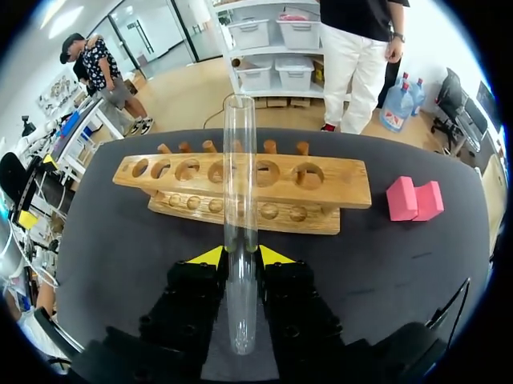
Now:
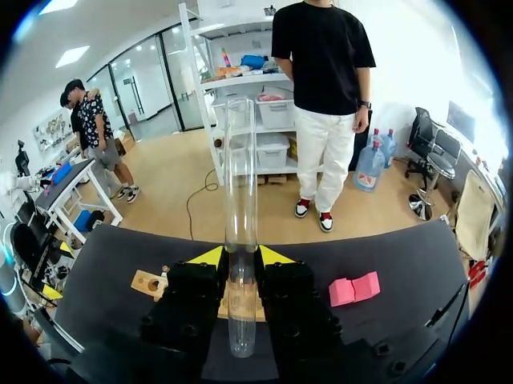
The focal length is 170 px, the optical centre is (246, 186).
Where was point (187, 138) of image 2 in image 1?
[202, 68]
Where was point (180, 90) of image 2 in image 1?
[191, 24]
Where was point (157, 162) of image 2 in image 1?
[171, 93]
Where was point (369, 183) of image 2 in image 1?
[395, 124]
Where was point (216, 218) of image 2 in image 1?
hidden
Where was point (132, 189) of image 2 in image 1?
[146, 121]
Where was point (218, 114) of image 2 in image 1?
[235, 34]
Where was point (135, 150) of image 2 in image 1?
[146, 87]
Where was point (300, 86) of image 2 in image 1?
[327, 5]
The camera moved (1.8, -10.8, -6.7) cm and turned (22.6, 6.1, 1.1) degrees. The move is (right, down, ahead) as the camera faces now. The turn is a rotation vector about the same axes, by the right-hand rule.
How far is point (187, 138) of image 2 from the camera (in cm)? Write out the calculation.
Same point in image 1: (202, 68)
Lens distortion: too large to triangulate
Depth by eye ~ 292.6 cm
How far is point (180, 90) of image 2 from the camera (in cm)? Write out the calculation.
Same point in image 1: (191, 24)
Lens distortion: too large to triangulate
Depth by eye ~ 279.7 cm
